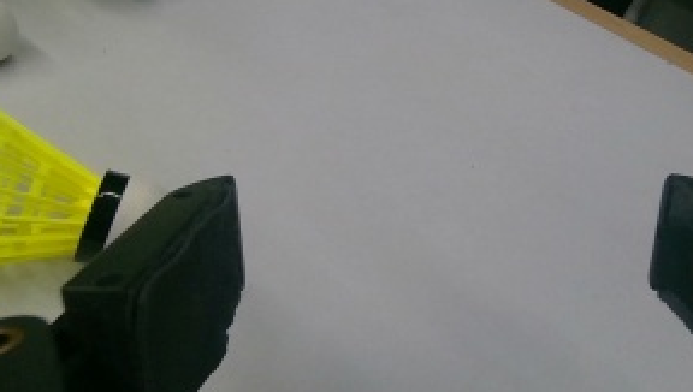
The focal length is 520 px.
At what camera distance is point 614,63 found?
12.66 inches

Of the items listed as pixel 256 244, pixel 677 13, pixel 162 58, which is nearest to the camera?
pixel 256 244

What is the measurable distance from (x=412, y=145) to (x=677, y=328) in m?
0.124

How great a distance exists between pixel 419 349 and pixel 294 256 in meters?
0.050

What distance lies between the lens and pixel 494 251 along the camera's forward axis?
192mm

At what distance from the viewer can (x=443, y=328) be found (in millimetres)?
166

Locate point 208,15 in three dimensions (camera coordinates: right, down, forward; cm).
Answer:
(-6.9, -9.2, 26.9)

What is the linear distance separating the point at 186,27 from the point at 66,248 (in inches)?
5.77

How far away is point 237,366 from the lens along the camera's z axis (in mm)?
147

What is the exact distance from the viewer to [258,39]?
0.262 metres

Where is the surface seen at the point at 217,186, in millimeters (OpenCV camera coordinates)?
(-22, -2, 92)

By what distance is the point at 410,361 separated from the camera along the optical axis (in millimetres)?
156

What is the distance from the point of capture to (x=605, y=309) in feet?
0.598

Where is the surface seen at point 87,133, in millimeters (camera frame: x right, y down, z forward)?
(-92, -23, 197)

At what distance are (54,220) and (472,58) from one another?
0.737 feet

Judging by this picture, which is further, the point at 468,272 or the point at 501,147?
the point at 501,147

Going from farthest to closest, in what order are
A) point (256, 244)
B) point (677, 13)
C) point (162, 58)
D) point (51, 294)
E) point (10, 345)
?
point (677, 13) → point (162, 58) → point (256, 244) → point (51, 294) → point (10, 345)

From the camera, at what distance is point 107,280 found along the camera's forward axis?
6.5 cm

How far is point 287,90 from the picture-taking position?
237 mm

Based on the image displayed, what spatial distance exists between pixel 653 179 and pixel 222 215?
0.231m

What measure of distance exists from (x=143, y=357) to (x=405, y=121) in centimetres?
18.7

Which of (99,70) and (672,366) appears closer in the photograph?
(672,366)
